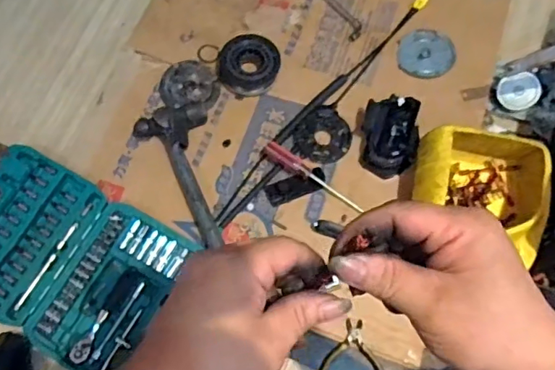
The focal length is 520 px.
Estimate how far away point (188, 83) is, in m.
0.901
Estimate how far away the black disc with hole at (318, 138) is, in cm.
86.3
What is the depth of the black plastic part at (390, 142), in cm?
83.3
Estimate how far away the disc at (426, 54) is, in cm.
91.4
